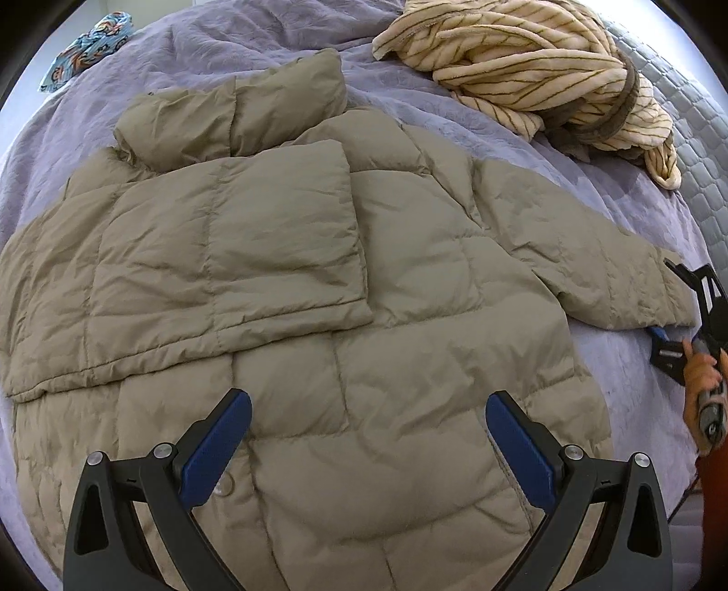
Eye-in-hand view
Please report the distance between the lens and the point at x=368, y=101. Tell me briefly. Seen from the camera, the point at x=368, y=101 lies at a depth of 252 mm.
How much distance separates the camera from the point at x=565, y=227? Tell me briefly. The point at x=565, y=227 lies at roughly 224 mm from the camera.
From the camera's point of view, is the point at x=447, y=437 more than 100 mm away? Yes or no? Yes
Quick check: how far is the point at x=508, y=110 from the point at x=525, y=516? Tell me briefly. The 3D distance between the point at x=508, y=110 and the point at x=525, y=516 comes to 462 mm.
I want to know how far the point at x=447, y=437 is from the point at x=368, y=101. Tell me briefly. A string stretched from the point at x=447, y=437 to the point at x=368, y=101 would measure 329 mm.
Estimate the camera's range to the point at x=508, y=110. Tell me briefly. The range from the camera to the point at x=508, y=110 is 287 mm.
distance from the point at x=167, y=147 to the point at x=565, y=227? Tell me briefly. Taking depth into account, the point at x=167, y=147 and the point at x=565, y=227 are 376 mm apart.
